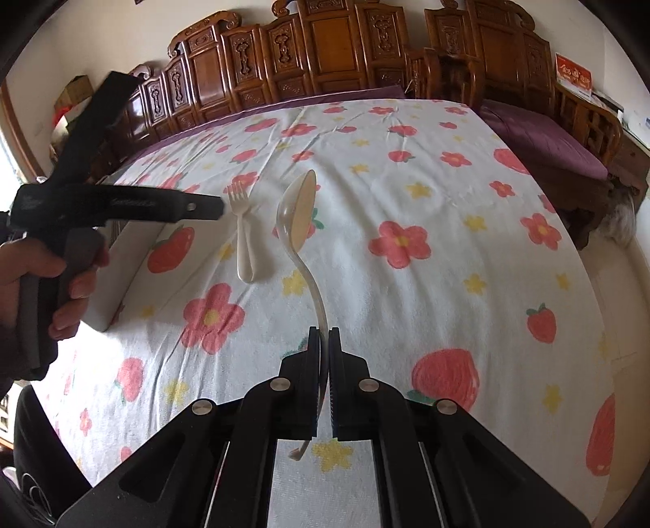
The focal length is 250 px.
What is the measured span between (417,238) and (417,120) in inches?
12.28

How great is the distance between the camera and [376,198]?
0.26 m

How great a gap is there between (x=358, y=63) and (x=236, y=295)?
46.63 inches

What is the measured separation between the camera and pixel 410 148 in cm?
31.3

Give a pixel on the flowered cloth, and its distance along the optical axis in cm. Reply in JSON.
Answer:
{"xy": [447, 284], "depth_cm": 18.1}

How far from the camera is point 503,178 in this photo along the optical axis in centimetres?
24.9

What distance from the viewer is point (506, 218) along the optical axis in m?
0.21

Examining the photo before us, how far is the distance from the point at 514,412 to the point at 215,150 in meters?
0.61

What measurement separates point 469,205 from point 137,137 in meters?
2.05

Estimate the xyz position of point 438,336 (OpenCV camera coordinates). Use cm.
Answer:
(8.1, 4.4, 15.9)

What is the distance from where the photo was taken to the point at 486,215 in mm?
216

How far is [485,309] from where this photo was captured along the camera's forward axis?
0.16 metres

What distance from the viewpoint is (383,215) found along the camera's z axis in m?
0.24

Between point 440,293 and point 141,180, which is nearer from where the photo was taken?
point 440,293

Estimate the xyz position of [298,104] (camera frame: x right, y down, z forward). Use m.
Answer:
(-0.108, -0.719, 0.886)

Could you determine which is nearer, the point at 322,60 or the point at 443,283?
the point at 443,283

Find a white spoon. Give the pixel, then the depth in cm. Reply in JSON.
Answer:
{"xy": [299, 215], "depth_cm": 14.0}

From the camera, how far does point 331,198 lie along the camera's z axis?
0.880 ft

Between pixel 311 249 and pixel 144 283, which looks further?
pixel 144 283
